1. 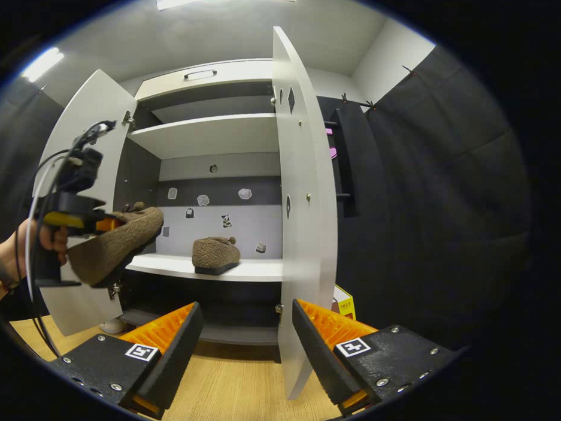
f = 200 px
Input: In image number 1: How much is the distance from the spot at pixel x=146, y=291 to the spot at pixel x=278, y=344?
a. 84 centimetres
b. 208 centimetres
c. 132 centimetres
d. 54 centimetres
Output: d. 54 centimetres
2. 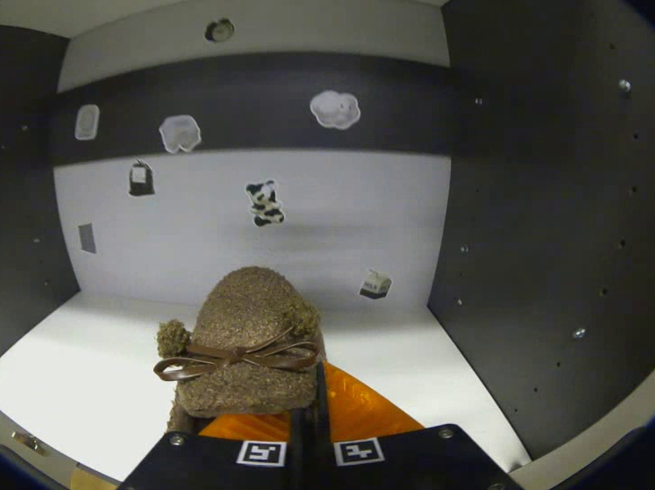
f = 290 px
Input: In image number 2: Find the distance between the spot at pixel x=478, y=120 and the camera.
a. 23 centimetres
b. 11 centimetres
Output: a. 23 centimetres
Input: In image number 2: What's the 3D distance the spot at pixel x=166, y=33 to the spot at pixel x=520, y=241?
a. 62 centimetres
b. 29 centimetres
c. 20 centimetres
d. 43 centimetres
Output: d. 43 centimetres
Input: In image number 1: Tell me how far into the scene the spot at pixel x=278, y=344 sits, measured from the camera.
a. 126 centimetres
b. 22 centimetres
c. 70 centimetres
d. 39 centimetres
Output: d. 39 centimetres
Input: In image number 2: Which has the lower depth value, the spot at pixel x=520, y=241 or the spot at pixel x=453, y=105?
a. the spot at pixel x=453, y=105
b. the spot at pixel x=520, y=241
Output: b. the spot at pixel x=520, y=241
